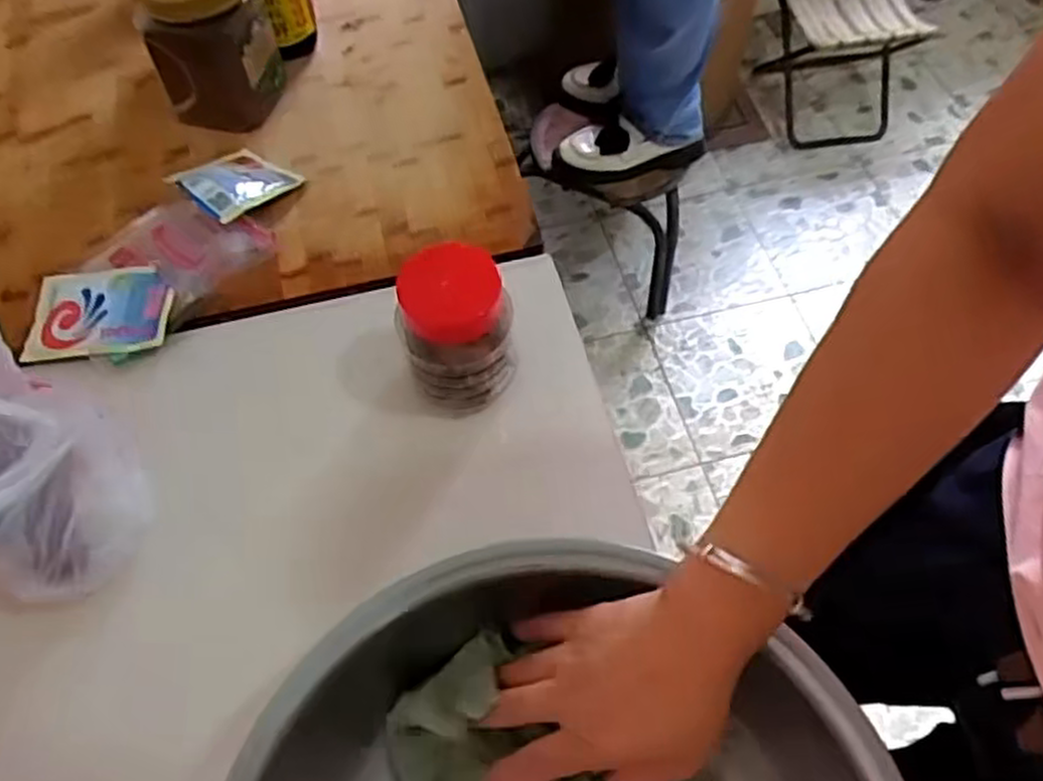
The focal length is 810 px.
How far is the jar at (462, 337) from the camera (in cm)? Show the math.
Endpoints: (454, 241), (454, 411)
Physical span ≈ 12.3 cm
Span in pixels = 411 - 241 = 170 px
Depth = focal length · physical span / span in pixels = 810 · 12.3 / 170 = 58.6 cm
